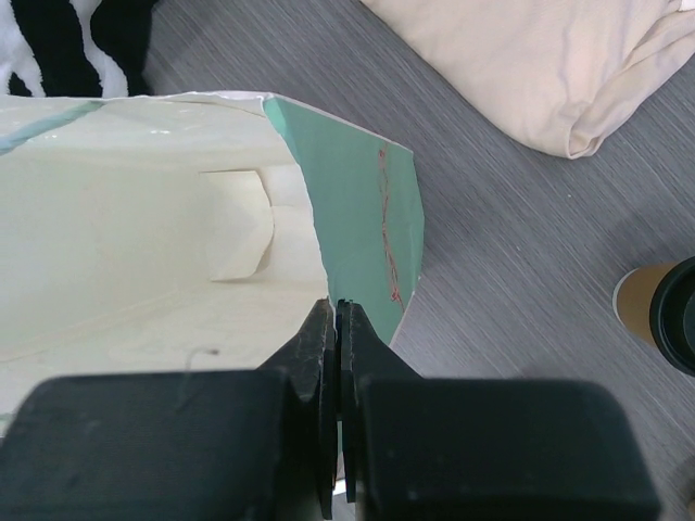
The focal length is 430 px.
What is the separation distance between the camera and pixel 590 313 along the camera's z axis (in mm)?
380

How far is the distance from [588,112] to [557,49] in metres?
0.059

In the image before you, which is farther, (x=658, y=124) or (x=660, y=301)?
(x=658, y=124)

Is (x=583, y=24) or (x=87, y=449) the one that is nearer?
(x=87, y=449)

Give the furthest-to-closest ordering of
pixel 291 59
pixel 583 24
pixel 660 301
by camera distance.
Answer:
pixel 291 59, pixel 583 24, pixel 660 301

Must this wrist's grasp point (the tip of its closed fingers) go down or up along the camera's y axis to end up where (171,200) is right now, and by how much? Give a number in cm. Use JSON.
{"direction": "up", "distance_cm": 6.5}

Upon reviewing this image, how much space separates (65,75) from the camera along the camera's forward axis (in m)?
0.357

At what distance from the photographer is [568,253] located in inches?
14.96

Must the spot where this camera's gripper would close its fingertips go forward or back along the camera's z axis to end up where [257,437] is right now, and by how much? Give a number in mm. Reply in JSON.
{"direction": "back", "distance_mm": 116}

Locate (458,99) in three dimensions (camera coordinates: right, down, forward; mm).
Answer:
(100, -147, 386)

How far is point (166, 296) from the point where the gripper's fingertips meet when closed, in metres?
0.232

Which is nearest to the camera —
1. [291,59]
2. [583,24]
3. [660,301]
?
[660,301]

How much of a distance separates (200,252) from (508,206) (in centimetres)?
27.7

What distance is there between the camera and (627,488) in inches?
1.16

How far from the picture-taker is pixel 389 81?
15.50 inches

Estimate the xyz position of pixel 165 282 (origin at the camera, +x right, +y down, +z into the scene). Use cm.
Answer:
(-14.5, 1.8, 33.5)

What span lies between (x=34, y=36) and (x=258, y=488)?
0.429 meters

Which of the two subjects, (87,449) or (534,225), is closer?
(87,449)

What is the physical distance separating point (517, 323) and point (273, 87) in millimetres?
320

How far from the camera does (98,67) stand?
379 mm

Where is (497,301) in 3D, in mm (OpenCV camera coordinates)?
(136, 38, 390)

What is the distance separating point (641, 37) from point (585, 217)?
0.151m

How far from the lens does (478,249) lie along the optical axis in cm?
39.0

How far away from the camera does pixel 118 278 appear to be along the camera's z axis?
0.965 ft

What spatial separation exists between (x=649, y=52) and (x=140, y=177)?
418 millimetres

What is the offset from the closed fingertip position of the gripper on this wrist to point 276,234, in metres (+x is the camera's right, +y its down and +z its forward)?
(-0.062, -0.040, 0.227)

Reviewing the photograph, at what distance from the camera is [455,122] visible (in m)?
0.388
